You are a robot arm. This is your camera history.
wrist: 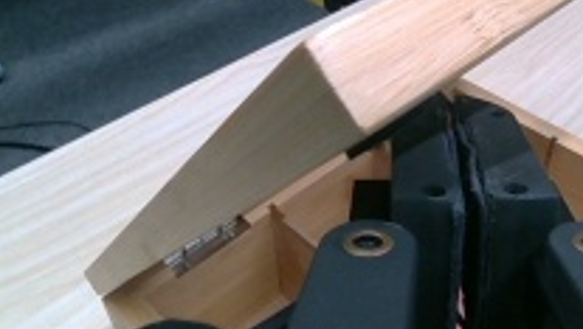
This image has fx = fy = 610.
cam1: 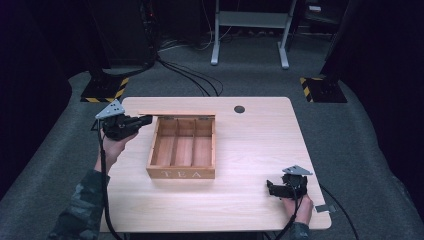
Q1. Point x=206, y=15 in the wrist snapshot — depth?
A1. 2.01 m

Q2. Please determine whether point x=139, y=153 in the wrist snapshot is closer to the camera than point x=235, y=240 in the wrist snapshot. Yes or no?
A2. no

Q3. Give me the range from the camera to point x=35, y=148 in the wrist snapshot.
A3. 1.58 m

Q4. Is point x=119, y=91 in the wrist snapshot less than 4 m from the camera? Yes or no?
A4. yes

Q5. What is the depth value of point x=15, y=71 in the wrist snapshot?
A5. 1.84 m

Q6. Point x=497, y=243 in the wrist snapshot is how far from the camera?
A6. 0.08 m

